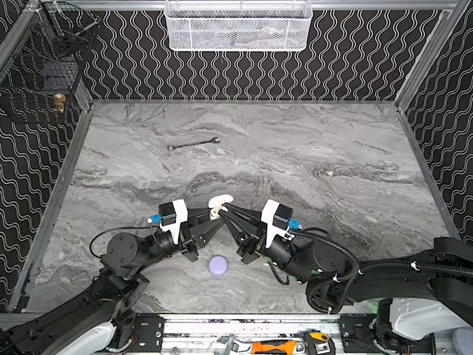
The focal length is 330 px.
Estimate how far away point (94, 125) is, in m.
1.164
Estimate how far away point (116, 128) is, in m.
1.149
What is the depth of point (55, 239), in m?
0.909
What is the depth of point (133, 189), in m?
1.004
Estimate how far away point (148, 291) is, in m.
0.825
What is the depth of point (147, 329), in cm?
76.1
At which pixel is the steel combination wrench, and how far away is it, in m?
(213, 138), 1.122 m
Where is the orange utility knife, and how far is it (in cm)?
(290, 347), 73.5 cm
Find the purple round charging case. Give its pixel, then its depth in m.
(218, 264), 0.853 m
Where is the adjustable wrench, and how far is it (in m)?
(223, 348), 0.740 m
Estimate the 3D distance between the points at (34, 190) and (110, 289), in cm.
50.2
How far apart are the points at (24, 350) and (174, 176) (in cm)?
61.7
